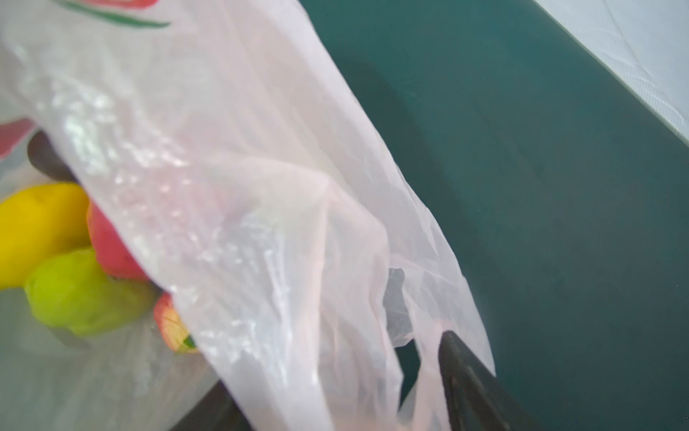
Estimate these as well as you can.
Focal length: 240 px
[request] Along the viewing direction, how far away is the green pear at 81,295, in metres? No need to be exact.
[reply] 0.16 m
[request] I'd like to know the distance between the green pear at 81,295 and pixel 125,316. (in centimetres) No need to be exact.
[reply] 3 cm
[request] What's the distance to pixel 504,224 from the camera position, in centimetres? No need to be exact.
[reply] 23 cm
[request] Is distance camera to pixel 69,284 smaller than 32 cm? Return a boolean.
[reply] True
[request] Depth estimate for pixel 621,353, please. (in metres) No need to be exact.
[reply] 0.18 m
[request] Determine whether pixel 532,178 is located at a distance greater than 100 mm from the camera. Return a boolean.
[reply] True
